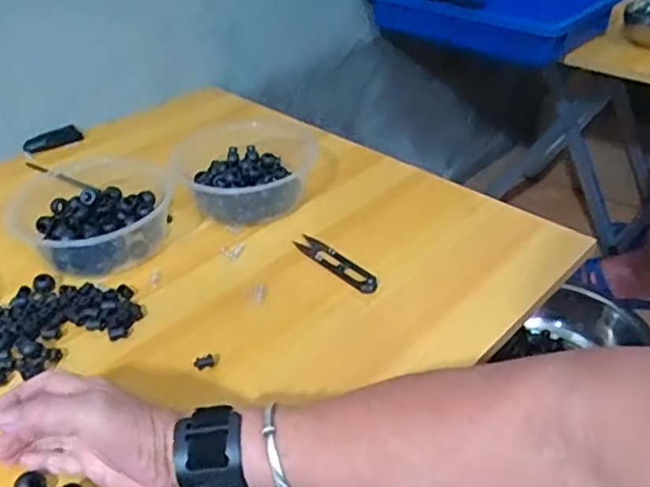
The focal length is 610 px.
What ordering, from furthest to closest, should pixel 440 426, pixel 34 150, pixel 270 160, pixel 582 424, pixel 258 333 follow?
pixel 34 150
pixel 270 160
pixel 258 333
pixel 440 426
pixel 582 424

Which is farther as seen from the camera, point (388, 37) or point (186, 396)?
point (388, 37)

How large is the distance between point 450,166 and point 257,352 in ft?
2.688

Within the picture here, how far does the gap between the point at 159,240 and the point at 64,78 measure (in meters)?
0.401

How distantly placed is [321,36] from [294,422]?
0.771 metres

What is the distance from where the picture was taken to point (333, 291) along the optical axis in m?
0.505

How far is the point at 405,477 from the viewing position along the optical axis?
0.294 m

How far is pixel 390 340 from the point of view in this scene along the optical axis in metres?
0.467

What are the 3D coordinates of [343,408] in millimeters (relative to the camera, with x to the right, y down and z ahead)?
(10, 85, 313)

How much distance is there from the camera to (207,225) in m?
0.573

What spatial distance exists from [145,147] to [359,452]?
53.2 centimetres

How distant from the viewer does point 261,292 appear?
503 millimetres

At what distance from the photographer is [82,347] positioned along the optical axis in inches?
18.20

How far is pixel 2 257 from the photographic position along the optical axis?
1.796 ft

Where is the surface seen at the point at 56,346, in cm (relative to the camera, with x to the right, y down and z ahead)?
(-20.3, 7.8, 46.6)

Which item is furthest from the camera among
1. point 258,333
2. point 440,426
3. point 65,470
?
point 258,333

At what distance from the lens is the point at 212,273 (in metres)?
0.524

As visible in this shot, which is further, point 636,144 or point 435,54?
point 636,144

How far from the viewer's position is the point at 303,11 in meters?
0.930

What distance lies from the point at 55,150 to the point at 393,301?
0.448 metres

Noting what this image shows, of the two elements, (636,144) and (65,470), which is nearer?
(65,470)

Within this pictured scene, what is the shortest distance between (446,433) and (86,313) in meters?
0.316

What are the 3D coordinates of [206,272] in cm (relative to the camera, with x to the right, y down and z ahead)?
(-10.2, 2.5, 52.5)
